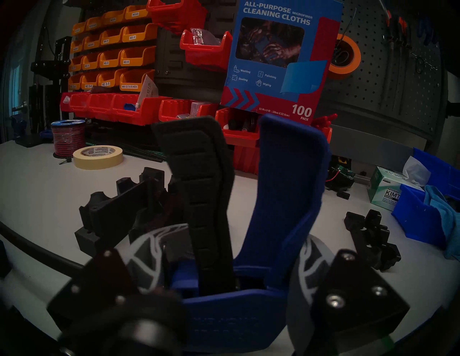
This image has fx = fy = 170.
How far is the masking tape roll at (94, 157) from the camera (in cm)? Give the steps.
Physical span ≈ 11.1 cm
Opposite edges: (73, 159), (122, 154)
Apparent span = sqrt((122 - 73)^2 + (159 - 154)^2) = 49 px
Distance from the camera = focal length * physical span / apparent span = 170 * 11.1 / 49 = 38.5 cm
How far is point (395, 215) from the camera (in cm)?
33.2
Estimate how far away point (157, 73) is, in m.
0.55
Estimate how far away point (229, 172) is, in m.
0.08
